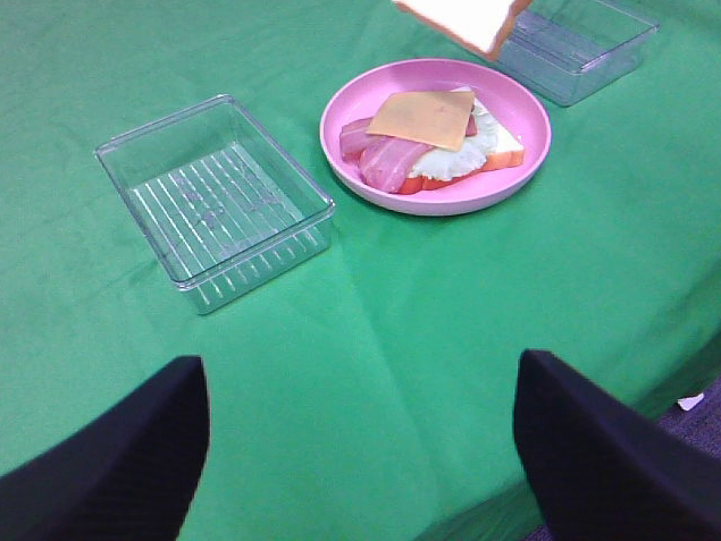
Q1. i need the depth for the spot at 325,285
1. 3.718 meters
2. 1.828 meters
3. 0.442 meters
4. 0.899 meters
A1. 3

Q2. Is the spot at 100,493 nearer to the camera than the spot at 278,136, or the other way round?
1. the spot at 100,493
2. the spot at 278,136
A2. 1

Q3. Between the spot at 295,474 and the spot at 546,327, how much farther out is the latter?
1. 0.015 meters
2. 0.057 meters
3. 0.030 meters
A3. 2

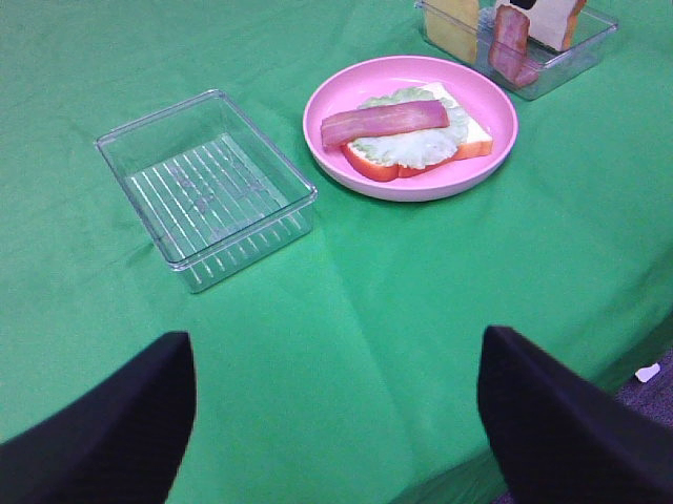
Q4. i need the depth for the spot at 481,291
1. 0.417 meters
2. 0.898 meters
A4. 1

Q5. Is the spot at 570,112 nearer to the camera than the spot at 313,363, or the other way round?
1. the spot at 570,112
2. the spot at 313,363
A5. 2

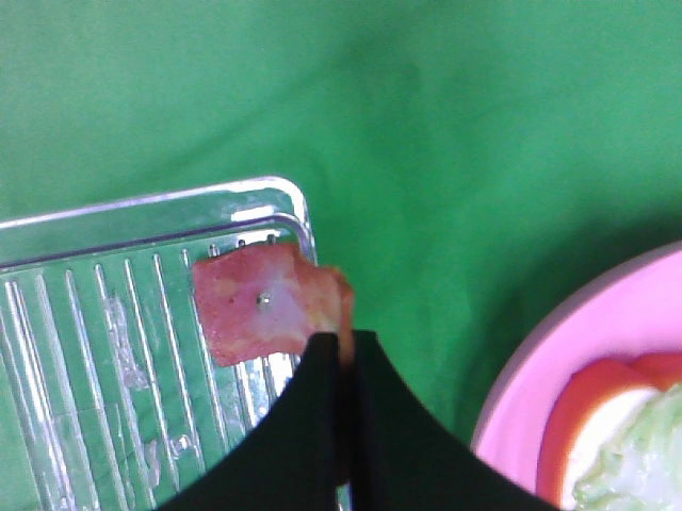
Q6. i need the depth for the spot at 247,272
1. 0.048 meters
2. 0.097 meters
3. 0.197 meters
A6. 3

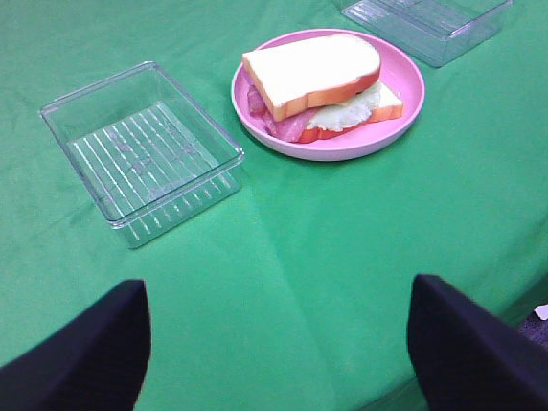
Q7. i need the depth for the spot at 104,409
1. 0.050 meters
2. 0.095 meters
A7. 2

